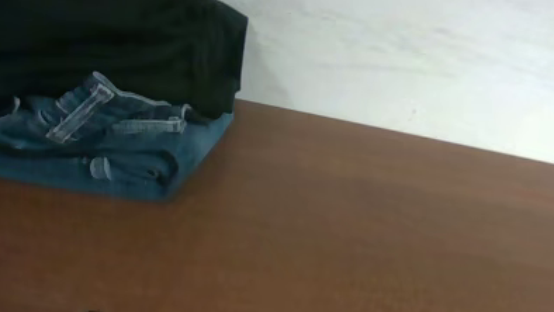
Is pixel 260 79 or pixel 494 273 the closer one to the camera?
pixel 494 273

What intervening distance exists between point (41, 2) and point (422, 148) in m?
0.445

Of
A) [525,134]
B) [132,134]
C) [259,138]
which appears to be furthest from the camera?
[525,134]

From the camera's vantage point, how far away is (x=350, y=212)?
0.437 meters

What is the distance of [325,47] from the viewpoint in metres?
0.588

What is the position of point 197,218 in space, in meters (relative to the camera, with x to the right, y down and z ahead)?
(-0.066, 0.053, 0.396)

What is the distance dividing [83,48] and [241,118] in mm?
223

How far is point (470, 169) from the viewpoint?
0.563 meters

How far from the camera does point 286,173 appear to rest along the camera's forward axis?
482 millimetres

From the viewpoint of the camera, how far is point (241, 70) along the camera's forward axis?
615 millimetres

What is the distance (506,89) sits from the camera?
0.581 meters

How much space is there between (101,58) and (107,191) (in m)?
0.110

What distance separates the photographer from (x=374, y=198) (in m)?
0.466

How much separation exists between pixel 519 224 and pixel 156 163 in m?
0.376

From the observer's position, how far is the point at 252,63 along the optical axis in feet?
2.005

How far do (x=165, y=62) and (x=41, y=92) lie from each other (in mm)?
98

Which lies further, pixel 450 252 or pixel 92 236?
pixel 450 252

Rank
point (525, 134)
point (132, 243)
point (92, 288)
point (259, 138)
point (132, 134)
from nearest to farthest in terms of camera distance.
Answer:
1. point (92, 288)
2. point (132, 243)
3. point (132, 134)
4. point (259, 138)
5. point (525, 134)

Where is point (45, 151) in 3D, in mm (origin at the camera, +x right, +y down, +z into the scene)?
(-185, -3, 396)

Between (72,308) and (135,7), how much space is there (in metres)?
0.243

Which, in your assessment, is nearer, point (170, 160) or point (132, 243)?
point (132, 243)

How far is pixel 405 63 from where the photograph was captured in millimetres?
584

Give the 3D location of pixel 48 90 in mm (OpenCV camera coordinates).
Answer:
(-178, -51, 387)
